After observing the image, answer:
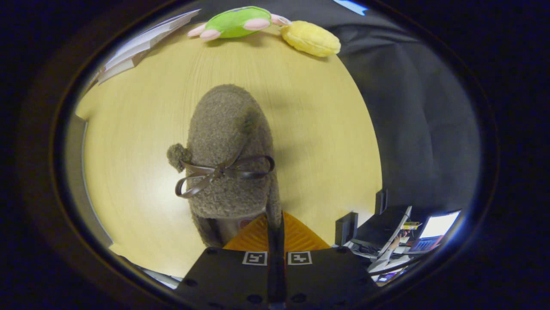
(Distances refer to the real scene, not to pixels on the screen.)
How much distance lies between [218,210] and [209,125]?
0.258 ft

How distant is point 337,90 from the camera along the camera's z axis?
0.279 metres

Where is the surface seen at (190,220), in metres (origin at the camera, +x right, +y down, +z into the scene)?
(-0.110, 0.085, 0.136)

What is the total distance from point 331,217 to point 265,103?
0.822 ft

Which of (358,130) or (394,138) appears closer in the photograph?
(358,130)

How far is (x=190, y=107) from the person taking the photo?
0.151 metres

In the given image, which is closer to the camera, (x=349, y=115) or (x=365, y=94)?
(x=349, y=115)

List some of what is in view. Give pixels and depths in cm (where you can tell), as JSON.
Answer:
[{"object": "dark ribbon bow", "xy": [221, 172], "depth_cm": 9.7}, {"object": "green plush toy", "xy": [236, 22]}, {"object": "pale wooden bench", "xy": [318, 128], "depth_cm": 23.3}, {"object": "yellow plush toy", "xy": [311, 38]}, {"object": "shoe", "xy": [230, 151], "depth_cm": 10.4}, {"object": "small pompom", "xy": [178, 156]}]

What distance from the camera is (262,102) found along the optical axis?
0.196m

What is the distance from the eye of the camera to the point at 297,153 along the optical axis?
211mm

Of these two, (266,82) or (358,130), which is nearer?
(266,82)

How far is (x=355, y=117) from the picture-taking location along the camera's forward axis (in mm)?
289

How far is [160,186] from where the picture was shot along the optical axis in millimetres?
127

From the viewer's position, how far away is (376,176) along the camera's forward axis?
0.305 meters

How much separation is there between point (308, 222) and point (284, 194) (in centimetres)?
7.5

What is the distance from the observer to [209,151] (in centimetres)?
10.1

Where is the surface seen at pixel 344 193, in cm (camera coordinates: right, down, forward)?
(12.9, 7.3, 24.6)

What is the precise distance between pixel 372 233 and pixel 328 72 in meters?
1.251
